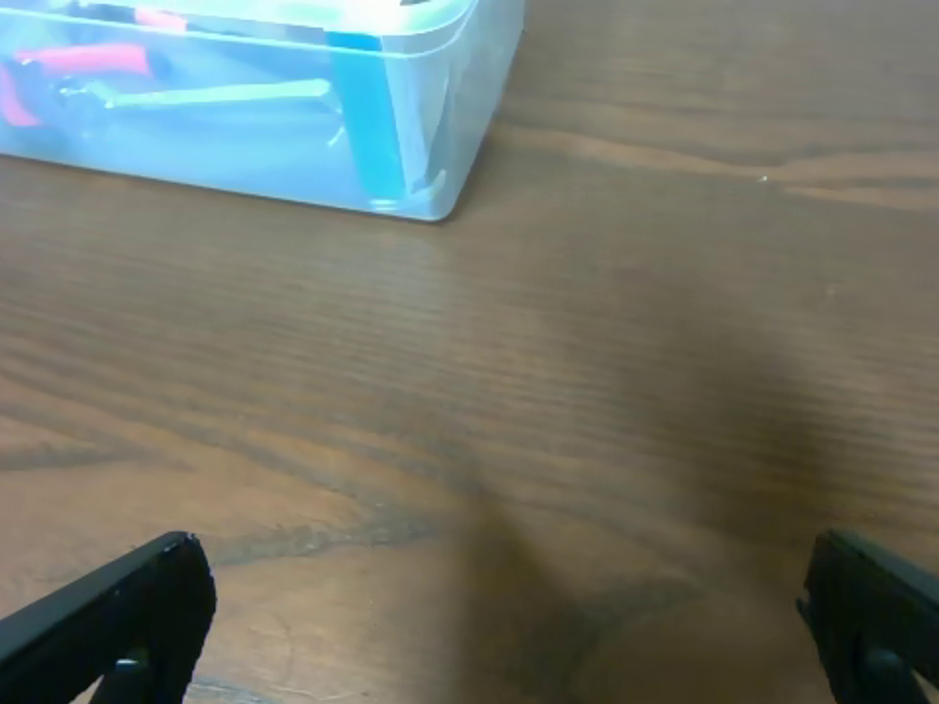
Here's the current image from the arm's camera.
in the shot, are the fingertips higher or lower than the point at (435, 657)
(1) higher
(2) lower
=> 1
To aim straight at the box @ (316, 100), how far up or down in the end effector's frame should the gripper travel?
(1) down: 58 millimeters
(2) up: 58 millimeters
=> 2
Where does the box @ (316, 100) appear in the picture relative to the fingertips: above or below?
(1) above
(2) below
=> 1
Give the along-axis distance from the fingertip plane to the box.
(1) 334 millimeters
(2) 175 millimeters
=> 2
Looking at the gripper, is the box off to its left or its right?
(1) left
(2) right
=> 1
